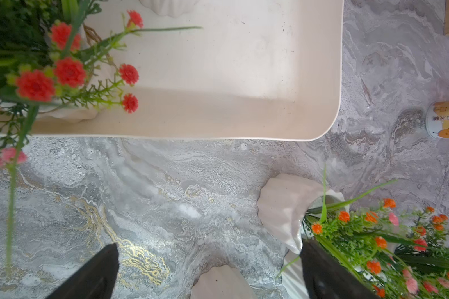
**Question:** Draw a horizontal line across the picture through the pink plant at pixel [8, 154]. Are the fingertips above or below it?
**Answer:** below

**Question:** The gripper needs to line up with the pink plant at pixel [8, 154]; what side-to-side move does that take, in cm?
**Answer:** left by 10.3 centimeters

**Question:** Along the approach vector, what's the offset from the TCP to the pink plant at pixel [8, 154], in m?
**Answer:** ~0.021 meters

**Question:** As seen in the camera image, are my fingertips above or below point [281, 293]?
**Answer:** above

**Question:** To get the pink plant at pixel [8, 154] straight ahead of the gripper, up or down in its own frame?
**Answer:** up

